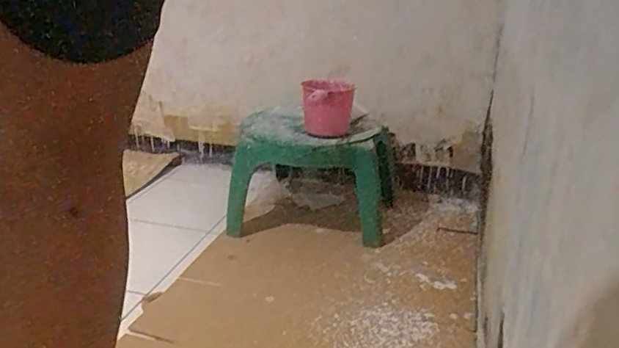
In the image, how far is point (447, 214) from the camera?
1.463 m

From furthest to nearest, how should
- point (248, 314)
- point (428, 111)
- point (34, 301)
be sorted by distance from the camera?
point (428, 111)
point (248, 314)
point (34, 301)

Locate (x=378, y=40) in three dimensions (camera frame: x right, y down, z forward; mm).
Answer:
(191, -372, 1515)

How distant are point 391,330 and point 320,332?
13.4 centimetres

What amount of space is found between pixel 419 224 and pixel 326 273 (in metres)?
0.341

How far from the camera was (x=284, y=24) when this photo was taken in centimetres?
159.6

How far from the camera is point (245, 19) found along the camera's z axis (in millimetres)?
1668

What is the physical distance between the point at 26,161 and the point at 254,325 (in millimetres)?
813

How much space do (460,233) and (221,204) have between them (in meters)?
0.721

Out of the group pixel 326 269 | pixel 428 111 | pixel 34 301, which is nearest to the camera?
pixel 34 301

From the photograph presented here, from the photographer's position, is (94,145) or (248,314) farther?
(248,314)

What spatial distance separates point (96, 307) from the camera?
29.3 cm

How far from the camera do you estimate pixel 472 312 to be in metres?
1.075

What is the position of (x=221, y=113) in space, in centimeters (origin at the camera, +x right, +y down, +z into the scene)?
(-27.4, -18.9, 170.3)

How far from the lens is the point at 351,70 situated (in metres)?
1.545

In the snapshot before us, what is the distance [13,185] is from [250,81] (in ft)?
4.534

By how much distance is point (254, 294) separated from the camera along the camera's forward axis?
3.770ft

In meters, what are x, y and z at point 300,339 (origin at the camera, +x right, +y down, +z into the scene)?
(-0.017, 0.307, 1.012)

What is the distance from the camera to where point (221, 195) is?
1.681m

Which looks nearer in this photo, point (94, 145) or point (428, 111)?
point (94, 145)

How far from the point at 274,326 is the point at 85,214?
2.592 ft

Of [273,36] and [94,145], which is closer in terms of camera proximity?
[94,145]

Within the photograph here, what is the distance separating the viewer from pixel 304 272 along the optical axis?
1.231 m
